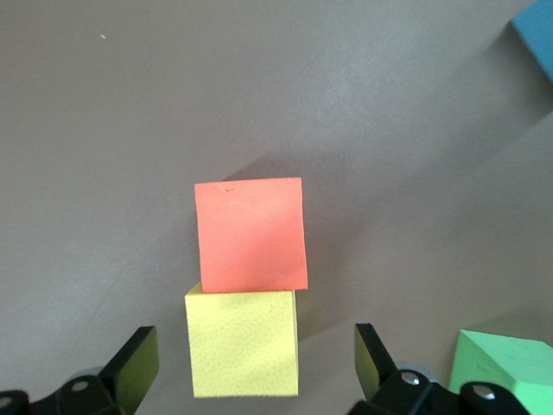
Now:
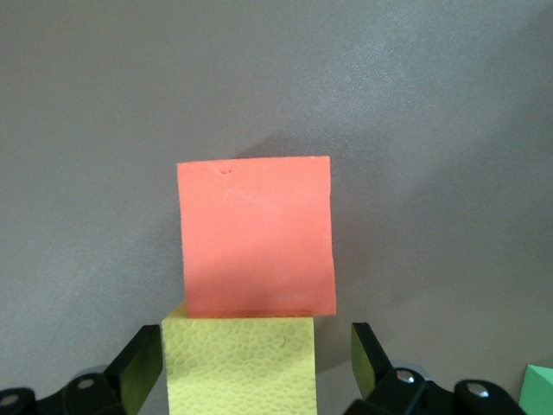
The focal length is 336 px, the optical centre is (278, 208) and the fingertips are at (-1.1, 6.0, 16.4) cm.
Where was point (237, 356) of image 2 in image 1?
[238, 319]
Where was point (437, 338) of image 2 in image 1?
[392, 311]
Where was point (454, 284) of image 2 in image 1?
[404, 269]
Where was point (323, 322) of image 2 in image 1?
[300, 293]
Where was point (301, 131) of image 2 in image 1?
[285, 153]
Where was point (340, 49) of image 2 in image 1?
[314, 90]
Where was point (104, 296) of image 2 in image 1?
[132, 283]
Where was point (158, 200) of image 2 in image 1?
[174, 207]
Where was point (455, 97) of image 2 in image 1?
[402, 126]
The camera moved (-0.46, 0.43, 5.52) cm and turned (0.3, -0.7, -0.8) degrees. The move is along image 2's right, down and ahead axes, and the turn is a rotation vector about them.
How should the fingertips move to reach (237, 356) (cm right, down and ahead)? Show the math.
In image 1: (238, 319)
Lens distortion: small
Corrected for the turn = (238, 319) rotated by (-0.3, 0.7, 0.8) degrees = (241, 320)
Disparity in y = 320 - 356 = -36 px
Pixels from centre = 320 - 208 = 112 px
Depth = (focal length * move down - pixels from centre * move ahead) / disparity = (336 * 0.43 - 112 * 5.52) / (-36) = (144.48 - 618.24) / (-36) = -473.76 / (-36) = 13.2 cm
Right of the camera = (x - centre x) * depth / focal length = (237 - 278) * 13.2 / 336 = -1.6 cm
Down from the camera = (y - centre y) * depth / focal length = (356 - 208) * 13.2 / 336 = 5.8 cm
From the fingertips = (right, down, depth) - fingertips = (-1.6, 5.8, 13.2) - (-1.1, 6.0, 16.4) = (-0.5, -0.2, -3.2) cm
Would closing now pinch that exact spot? maybe
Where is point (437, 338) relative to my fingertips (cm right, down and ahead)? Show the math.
In image 1: (392, 311)
Lens distortion: small
Corrected for the turn = (392, 311) rotated by (-0.3, 0.7, 0.8) degrees = (395, 315)
Disparity in x = 395 - 437 = -42 px
Pixels from centre = 395 - 278 = 117 px
Depth = (focal length * move right - pixels from centre * move ahead) / disparity = (336 * (-0.46) - 117 * 5.52) / (-42) = (-154.56 - 645.84) / (-42) = -800.4 / (-42) = 19.1 cm
Right of the camera ~ 9.2 cm
Down from the camera ~ 7.5 cm
From the fingertips = (right, down, depth) - fingertips = (9.2, 7.5, 19.1) - (-1.1, 6.0, 16.4) = (10.3, 1.5, 2.7) cm
Would closing now pinch that exact spot? no
